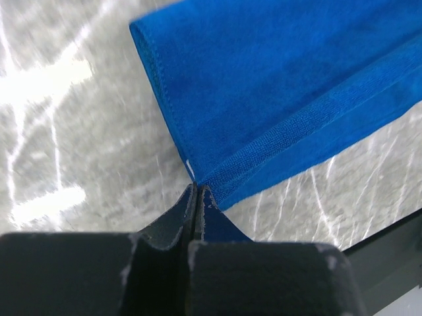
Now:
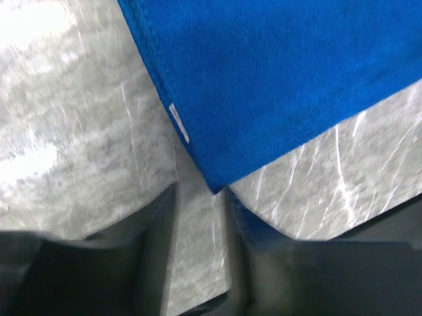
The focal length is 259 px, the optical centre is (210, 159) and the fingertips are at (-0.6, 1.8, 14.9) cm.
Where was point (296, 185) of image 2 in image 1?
[285, 218]
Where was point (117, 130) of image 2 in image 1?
[152, 184]
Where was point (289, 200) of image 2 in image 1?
[280, 230]
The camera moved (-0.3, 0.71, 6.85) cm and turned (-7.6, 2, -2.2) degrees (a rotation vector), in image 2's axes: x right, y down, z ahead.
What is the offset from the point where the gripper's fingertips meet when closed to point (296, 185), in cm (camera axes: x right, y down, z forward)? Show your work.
In image 1: (285, 218)
Lens distortion: small
Without the rotation = (285, 218) rotated by (7.6, -2, 2.2) degrees = (272, 185)
Parallax in x = 272 − 296 = -24 px
Pixels from centre = 272 − 210 = 62 px
Depth = (focal length × move right − pixels from centre × move ahead) / parallax = (259 × (-0.3) − 62 × 6.85) / (-24) = (-77.7 − 424.7) / (-24) = -502.4 / (-24) = 20.9 cm
Right of the camera = (x − centre x) × depth / focal length = (296 − 210) × 20.9 / 259 = 6.9 cm
Down from the camera = (y − centre y) × depth / focal length = (185 − 159) × 20.9 / 259 = 2.1 cm
From the fingertips = (right, down, depth) − fingertips = (6.9, 2.1, 20.9) − (-0.6, 1.8, 14.9) = (7.5, 0.3, 6.0) cm
Would closing now pinch that exact spot? no
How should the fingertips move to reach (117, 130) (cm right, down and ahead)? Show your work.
In image 1: (152, 184)
Lens distortion: small
Without the rotation = (152, 184) rotated by (7.6, -2, 2.2) degrees = (142, 147)
Parallax in x = 142 − 117 = 25 px
Pixels from centre = 142 − 210 = -68 px
Depth = (focal length × move right − pixels from centre × move ahead) / parallax = (259 × (-0.3) − (-68) × 6.85) / 25 = (-77.7 − (-465.8)) / 25 = 388.1 / 25 = 15.5 cm
Right of the camera = (x − centre x) × depth / focal length = (117 − 210) × 15.5 / 259 = -5.6 cm
Down from the camera = (y − centre y) × depth / focal length = (130 − 159) × 15.5 / 259 = -1.7 cm
From the fingertips = (right, down, depth) − fingertips = (-5.6, -1.7, 15.5) − (-0.6, 1.8, 14.9) = (-5.0, -3.5, 0.6) cm
Would closing now pinch that exact spot? no
